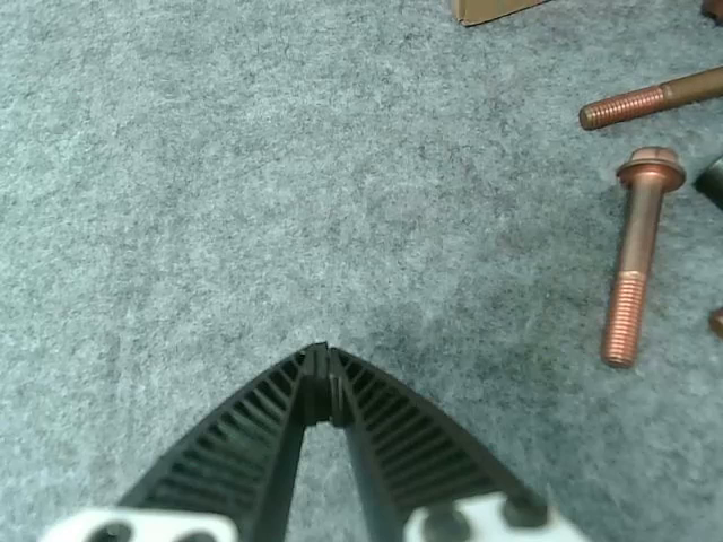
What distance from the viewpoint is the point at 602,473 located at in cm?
14.9

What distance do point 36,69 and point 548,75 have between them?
0.755 feet

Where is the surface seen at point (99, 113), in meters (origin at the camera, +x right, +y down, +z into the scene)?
(-0.113, -0.069, 0.223)

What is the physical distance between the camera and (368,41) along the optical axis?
0.224 meters

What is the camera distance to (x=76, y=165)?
0.699 ft

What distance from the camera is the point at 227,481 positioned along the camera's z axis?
8.5 cm

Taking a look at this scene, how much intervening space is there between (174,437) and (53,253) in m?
0.090

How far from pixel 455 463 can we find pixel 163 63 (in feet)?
0.715

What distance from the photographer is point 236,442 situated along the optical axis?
0.094 metres

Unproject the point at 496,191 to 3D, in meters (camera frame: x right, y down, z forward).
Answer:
(0.050, -0.030, 0.188)

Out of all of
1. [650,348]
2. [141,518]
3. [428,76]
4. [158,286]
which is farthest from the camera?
[428,76]

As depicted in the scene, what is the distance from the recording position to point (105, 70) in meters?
0.233

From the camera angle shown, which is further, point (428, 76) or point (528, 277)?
point (428, 76)

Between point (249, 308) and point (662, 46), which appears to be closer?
point (249, 308)

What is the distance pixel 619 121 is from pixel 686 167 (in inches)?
1.13

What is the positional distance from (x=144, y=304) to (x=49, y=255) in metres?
0.047

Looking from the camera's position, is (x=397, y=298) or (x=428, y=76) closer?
(x=397, y=298)

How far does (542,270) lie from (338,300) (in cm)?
7.1

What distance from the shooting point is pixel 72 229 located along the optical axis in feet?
0.659

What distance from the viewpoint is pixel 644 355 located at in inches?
6.33

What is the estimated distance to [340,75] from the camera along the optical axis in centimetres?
21.8

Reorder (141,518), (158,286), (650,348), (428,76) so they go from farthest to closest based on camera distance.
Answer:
1. (428,76)
2. (158,286)
3. (650,348)
4. (141,518)

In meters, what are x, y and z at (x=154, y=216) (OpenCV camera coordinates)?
(-0.080, -0.022, 0.199)
